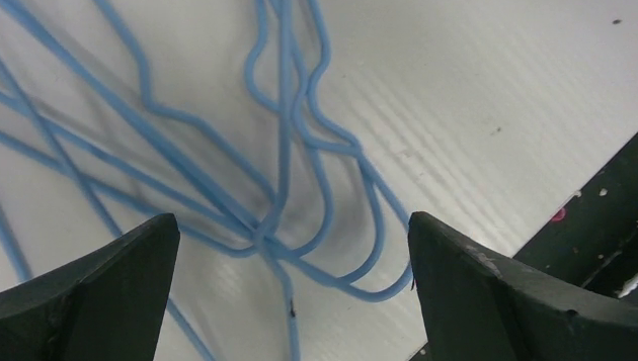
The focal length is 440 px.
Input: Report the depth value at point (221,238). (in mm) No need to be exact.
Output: That's 182 mm.
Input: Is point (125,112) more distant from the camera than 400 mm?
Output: No
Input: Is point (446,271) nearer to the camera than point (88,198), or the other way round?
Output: It's point (446,271).
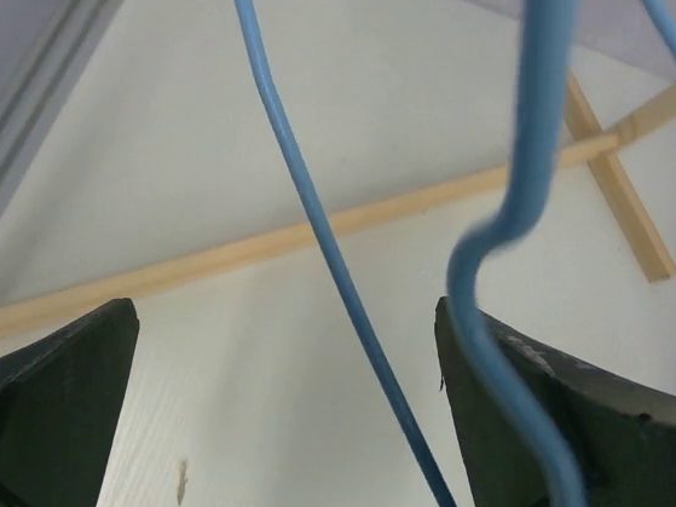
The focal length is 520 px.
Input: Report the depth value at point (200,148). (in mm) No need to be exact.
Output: That's 446 mm.
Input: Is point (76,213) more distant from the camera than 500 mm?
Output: No
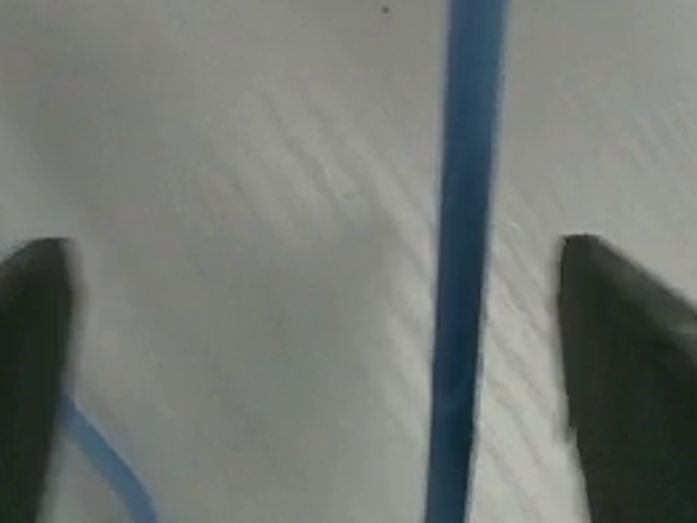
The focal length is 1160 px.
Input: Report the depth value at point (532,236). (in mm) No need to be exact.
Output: That's 201 mm.
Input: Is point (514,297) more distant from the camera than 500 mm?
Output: No
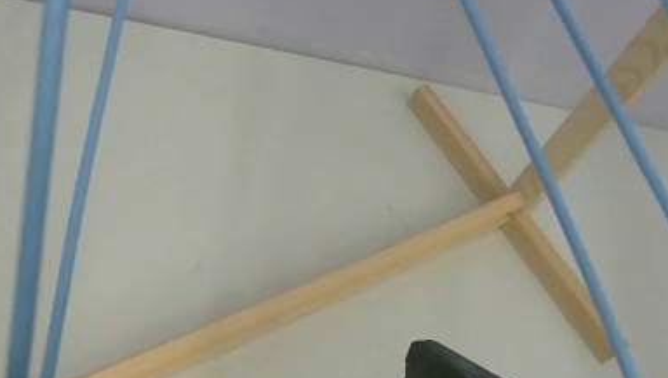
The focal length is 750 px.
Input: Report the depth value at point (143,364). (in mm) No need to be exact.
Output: That's 471 mm.
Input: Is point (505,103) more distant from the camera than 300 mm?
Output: Yes
